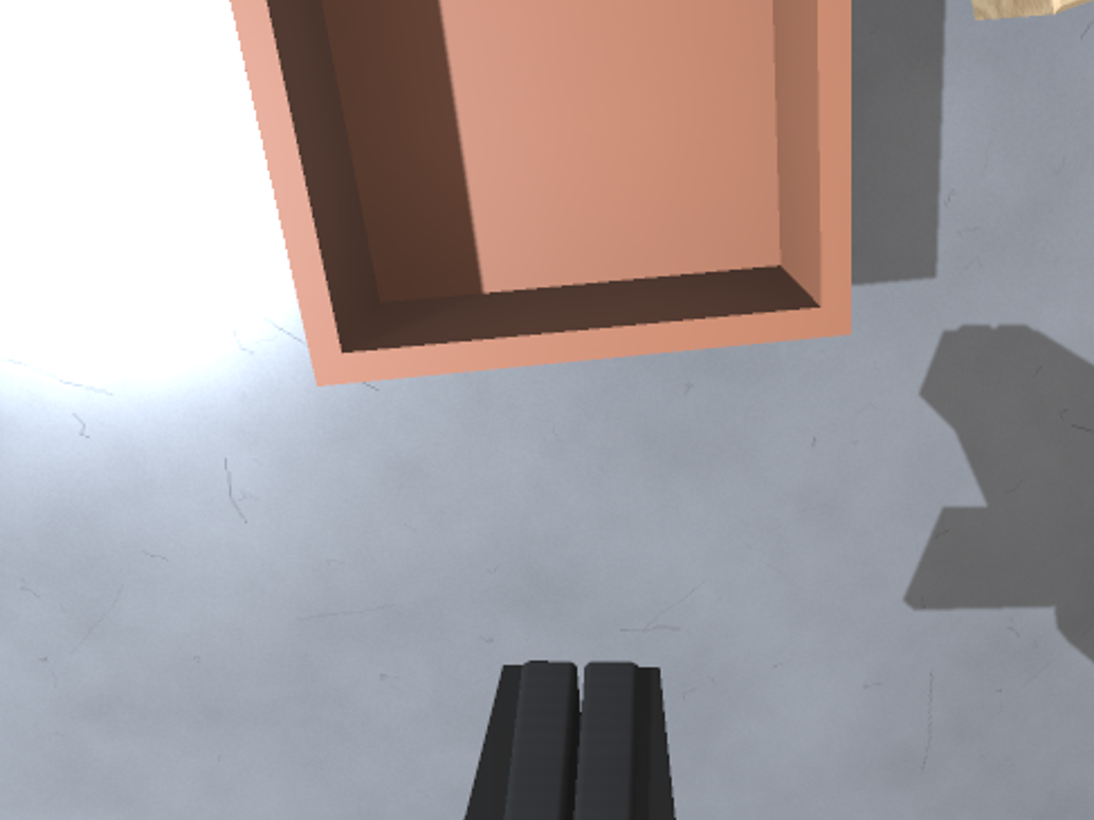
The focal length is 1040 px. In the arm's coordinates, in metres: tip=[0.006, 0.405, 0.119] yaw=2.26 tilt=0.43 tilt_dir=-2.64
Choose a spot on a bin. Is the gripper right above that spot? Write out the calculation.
Bin: pixel (551, 133)
Where the gripper would land: (577, 372)
Gap right in the picture ≈ -0.005 m
Gap up in the picture ≈ 0.060 m
Picture right, in the arm's axes = (cos(yaw), sin(yaw)) = (cos(2.26), sin(2.26)) = (-0.636, 0.772)
Picture up, in the arm's axes = (-sin(yaw), cos(yaw)) = (-0.772, -0.636)
Move = gap right × picture right + gap up × picture up = -0.005 × (-0.636, 0.772) + 0.060 × (-0.772, -0.636) = (-0.043, -0.042) m
New position = tip + move = (0.006, 0.405) + (-0.043, -0.042) = (-0.037, 0.363) m
Distance to move = √((-0.043)² + (-0.042)²) = 0.060 m
Lined up (within 0.02 m)? 0.060 ≥ 0.02, so no
